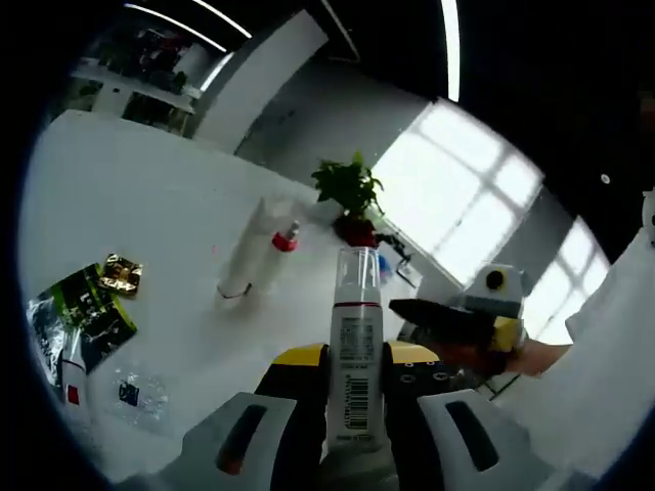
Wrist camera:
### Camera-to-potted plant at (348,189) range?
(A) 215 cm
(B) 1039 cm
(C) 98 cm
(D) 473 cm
(C) 98 cm

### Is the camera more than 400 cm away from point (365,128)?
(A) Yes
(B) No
(B) No

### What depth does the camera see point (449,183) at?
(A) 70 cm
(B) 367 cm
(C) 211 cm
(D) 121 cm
(C) 211 cm

